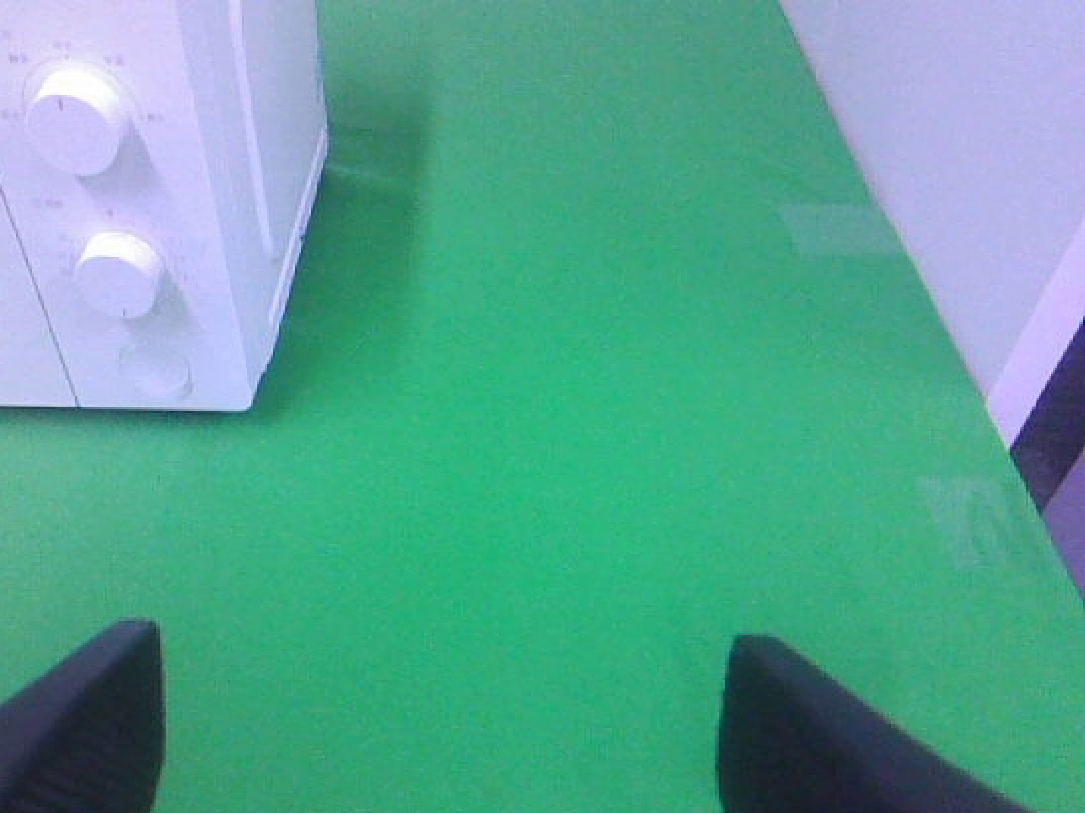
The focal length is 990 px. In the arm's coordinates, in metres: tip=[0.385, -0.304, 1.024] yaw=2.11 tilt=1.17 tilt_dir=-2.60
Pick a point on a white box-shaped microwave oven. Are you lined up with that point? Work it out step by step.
White box-shaped microwave oven: pixel (66, 188)
Where the gripper would land if lowered straight down: below the image
Gap right in the image ≈ -0.158 m
Gap up in the image ≈ 0.312 m
Image right, in the arm's axes = (cos(yaw), sin(yaw)) = (cos(2.11), sin(2.11)) = (-0.513, 0.858)
Image up, in the arm's axes = (-sin(yaw), cos(yaw)) = (-0.858, -0.513)
Move = gap right × image right + gap up × image up = -0.158 × (-0.513, 0.858) + 0.312 × (-0.858, -0.513) = (-0.187, -0.296) m
Goal = tip + move = (0.385, -0.304) + (-0.187, -0.296) = (0.198, -0.600) m
Distance to move = √((-0.187)² + (-0.296)²) = 0.350 m
Lined up (within 0.02 m)? 0.350 ≥ 0.02, so no
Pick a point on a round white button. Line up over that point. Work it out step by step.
Round white button: pixel (119, 271)
Where the gripper would land if lowered straight down: below the image
Gap right in the image ≈ -0.139 m
Gap up in the image ≈ 0.298 m
Image right, in the arm's axes = (cos(yaw), sin(yaw)) = (cos(2.11), sin(2.11)) = (-0.513, 0.858)
Image up, in the arm's axes = (-sin(yaw), cos(yaw)) = (-0.858, -0.513)
Move = gap right × image right + gap up × image up = -0.139 × (-0.513, 0.858) + 0.298 × (-0.858, -0.513) = (-0.184, -0.272) m
Goal = tip + move = (0.385, -0.304) + (-0.184, -0.272) = (0.201, -0.576) m
Distance to move = √((-0.184)² + (-0.272)²) = 0.328 m
Lined up already (within 0.02 m)? 0.328 ≥ 0.02, so no
